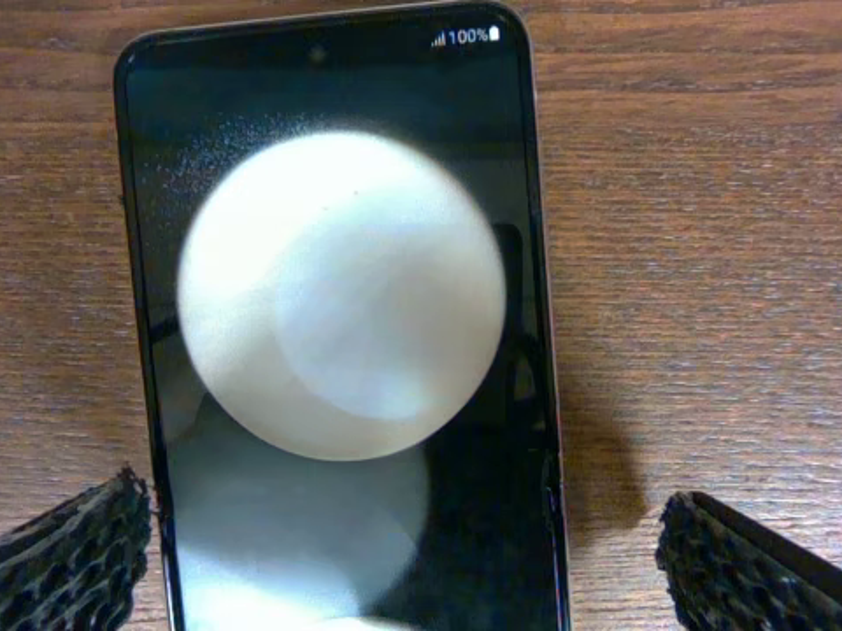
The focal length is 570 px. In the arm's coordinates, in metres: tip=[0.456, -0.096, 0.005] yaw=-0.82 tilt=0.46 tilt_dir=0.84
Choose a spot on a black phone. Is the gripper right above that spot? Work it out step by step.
Black phone: pixel (469, 500)
Going straight down, the gripper lands at: (413, 499)
Offset right in the image ≈ 0.011 m
Offset up in the image ≈ 0.000 m
Image right, in the arm's axes = (cos(yaw), sin(yaw)) = (cos(-0.82), sin(-0.82)) = (0.682, -0.731)
Image up, in the arm's axes = (-sin(yaw), cos(yaw)) = (0.731, 0.682)
Move = offset right · image right + offset up · image up = 0.011 · (0.682, -0.731) + 0.000 · (0.731, 0.682) = (0.008, -0.008) m
Goal = tip + move = (0.456, -0.096) + (0.008, -0.008) = (0.464, -0.104) m
Length of the move = √(0.008² + (-0.008)²) = 0.011 m
Lined up (within 0.02 m)? 0.011 < 0.02, so yes
